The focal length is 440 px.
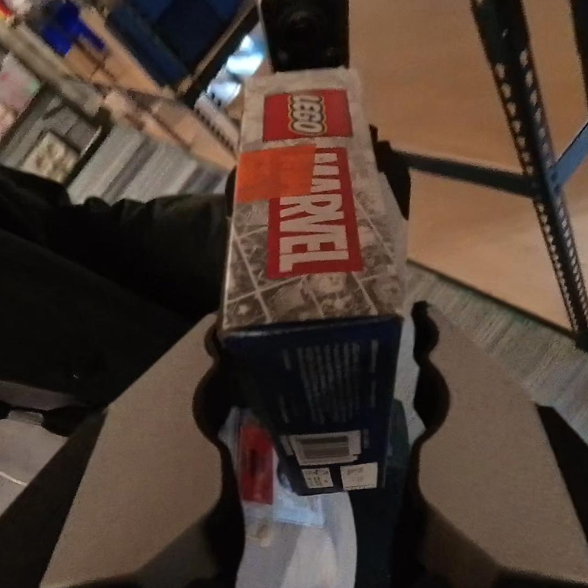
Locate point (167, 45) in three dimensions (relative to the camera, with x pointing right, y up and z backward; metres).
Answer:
(-0.487, 0.962, -1.943)

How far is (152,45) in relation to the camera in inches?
76.86

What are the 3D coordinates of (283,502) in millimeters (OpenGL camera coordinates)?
(-6, -131, -262)

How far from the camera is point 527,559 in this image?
0.186ft

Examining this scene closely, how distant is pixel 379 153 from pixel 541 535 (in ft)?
0.78

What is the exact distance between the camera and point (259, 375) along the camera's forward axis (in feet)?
0.37

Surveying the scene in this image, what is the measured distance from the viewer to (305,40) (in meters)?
0.24

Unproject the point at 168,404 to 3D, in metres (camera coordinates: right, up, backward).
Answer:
(-0.026, -0.024, -0.093)

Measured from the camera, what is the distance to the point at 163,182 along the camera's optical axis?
3562 mm

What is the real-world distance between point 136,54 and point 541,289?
1.82m

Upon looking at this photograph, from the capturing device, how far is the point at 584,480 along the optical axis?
69 mm

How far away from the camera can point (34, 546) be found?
64 millimetres

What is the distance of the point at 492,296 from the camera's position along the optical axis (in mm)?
1358

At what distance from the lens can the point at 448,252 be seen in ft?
4.68
